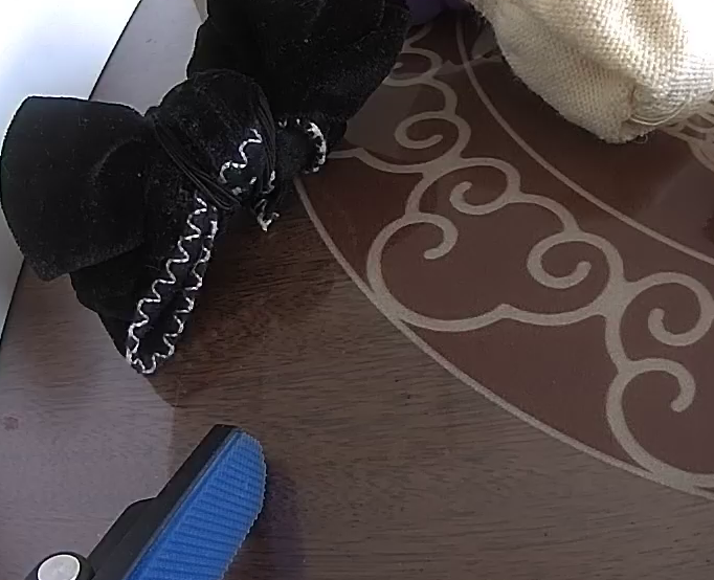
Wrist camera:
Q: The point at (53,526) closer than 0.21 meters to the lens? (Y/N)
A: Y
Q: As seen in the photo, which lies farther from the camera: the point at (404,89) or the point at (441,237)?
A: The point at (404,89)
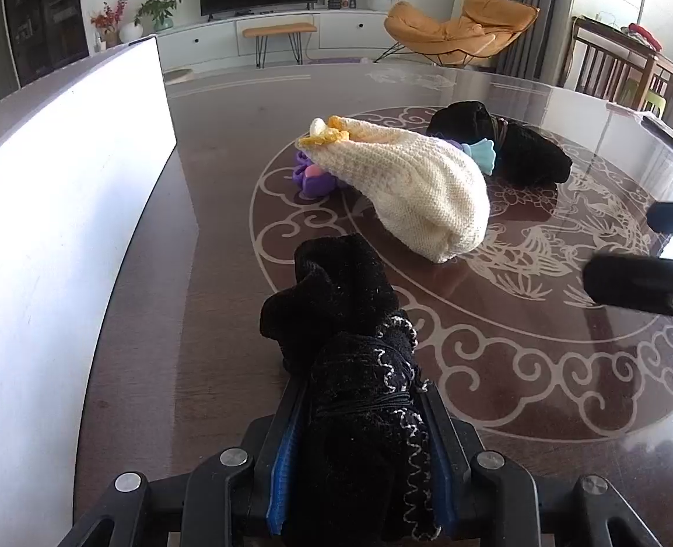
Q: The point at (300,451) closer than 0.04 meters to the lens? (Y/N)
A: N
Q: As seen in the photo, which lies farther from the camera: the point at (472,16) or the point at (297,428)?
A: The point at (472,16)
